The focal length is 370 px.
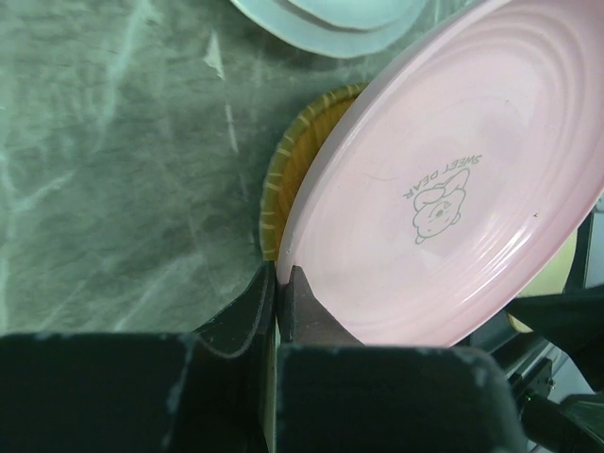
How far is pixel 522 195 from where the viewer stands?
20.4cm

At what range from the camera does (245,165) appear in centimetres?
22.3

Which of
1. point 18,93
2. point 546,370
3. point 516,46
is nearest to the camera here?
point 516,46

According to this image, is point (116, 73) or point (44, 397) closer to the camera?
point (44, 397)

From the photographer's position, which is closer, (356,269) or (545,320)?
(356,269)

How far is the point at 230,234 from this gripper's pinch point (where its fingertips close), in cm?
8.4

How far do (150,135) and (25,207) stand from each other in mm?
65

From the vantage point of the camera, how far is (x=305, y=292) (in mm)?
110

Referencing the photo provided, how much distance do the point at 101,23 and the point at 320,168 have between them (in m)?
0.138

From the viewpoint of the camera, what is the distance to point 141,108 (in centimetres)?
18.4

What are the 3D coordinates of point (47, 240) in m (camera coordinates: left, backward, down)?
(0.117, -0.168, 0.005)

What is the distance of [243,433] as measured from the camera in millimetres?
67

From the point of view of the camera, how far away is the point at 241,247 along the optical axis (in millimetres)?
229

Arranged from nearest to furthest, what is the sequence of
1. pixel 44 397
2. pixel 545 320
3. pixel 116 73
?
pixel 44 397 < pixel 116 73 < pixel 545 320

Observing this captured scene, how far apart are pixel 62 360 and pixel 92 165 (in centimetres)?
16.8

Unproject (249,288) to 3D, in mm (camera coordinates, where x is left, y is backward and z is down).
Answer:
(16, -112, 18)

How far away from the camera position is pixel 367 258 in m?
0.172

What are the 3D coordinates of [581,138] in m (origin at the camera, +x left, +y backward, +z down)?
(-0.142, -0.184, -0.046)

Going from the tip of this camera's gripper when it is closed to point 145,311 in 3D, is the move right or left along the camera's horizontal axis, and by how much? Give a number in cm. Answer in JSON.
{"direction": "left", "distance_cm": 7.8}

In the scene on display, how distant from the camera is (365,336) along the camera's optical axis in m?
0.202

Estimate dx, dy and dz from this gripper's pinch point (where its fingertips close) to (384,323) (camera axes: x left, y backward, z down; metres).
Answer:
(-0.053, -0.059, 0.036)

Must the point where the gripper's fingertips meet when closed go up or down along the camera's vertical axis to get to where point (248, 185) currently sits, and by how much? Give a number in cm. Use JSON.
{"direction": "up", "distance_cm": 4.4}

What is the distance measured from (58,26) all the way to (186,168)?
0.082 m

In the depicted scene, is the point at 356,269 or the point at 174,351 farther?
the point at 356,269

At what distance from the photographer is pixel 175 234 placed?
204mm

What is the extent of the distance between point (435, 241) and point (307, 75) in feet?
0.437

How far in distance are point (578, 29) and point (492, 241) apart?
4.55 inches
